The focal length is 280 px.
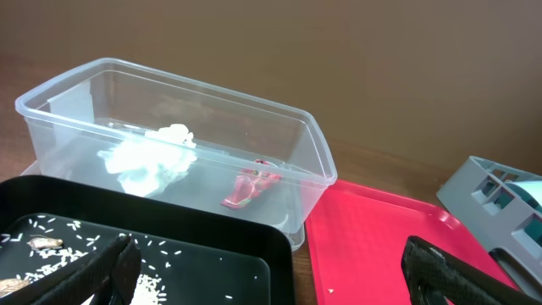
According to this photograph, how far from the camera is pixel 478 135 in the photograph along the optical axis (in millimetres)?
678

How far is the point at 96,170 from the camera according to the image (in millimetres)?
274

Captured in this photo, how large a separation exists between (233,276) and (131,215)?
120 mm

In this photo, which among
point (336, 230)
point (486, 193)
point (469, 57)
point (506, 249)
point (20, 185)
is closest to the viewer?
point (20, 185)

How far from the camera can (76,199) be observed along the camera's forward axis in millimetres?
267

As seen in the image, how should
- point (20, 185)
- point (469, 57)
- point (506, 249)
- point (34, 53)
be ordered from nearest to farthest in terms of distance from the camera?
point (20, 185)
point (506, 249)
point (34, 53)
point (469, 57)

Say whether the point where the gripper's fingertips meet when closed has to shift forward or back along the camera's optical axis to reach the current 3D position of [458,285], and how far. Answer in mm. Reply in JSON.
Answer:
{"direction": "back", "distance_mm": 28}

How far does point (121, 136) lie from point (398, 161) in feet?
2.016

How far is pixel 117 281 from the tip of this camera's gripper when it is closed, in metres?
0.048

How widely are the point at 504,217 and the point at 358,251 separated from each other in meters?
0.267

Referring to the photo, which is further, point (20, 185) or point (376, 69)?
point (376, 69)

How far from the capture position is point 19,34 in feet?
1.696

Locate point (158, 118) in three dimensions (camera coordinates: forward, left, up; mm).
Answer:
(428, 175, 55)

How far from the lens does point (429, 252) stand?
3.12 inches

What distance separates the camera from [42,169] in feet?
0.910

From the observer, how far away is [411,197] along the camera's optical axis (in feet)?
1.735

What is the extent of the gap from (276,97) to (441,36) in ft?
1.178

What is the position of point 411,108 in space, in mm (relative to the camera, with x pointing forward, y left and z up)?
(633, -324, 106)

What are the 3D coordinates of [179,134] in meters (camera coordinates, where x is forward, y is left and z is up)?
(0.379, 0.127, 0.027)

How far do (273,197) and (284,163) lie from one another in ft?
0.579

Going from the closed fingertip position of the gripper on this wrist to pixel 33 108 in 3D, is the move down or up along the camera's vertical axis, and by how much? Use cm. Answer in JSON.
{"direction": "up", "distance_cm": 7.6}

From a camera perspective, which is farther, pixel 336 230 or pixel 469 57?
pixel 469 57

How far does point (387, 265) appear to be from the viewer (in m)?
0.351

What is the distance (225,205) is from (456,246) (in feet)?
1.237

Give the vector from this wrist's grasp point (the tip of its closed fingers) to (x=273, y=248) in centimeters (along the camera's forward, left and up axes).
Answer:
(19.8, -0.3, -6.8)

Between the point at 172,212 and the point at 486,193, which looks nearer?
the point at 172,212

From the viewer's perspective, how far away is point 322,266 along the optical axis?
31.8cm
